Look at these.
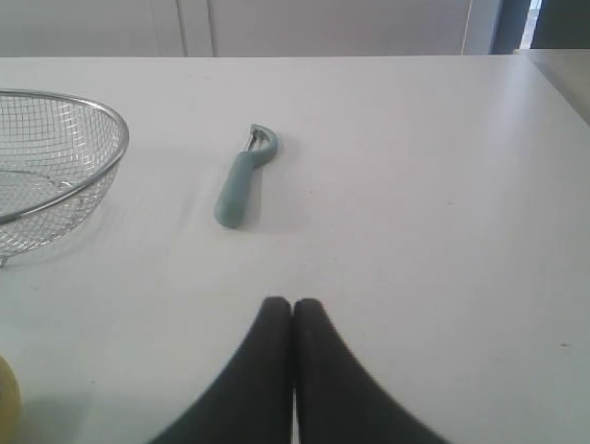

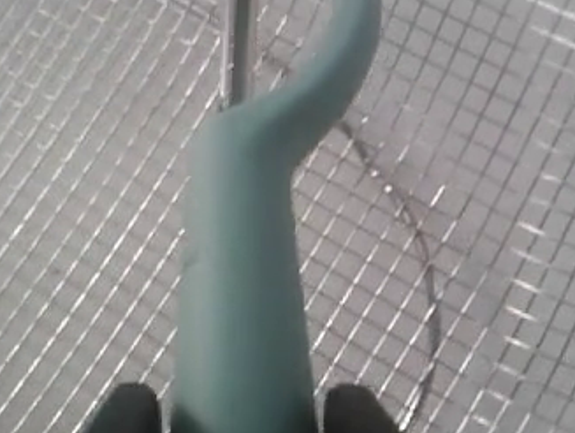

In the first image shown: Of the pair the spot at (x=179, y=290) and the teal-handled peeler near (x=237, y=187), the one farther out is the teal-handled peeler near (x=237, y=187).
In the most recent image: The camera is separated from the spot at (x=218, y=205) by 0.117 m.
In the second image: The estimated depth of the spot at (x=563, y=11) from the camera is 0.226 m.
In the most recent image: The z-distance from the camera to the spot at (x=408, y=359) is 0.209 m.
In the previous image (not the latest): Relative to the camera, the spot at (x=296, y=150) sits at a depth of 0.502 m.
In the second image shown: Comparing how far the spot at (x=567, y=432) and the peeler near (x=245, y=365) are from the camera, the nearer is the peeler near (x=245, y=365).
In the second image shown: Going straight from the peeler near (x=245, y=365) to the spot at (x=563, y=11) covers 0.159 m.
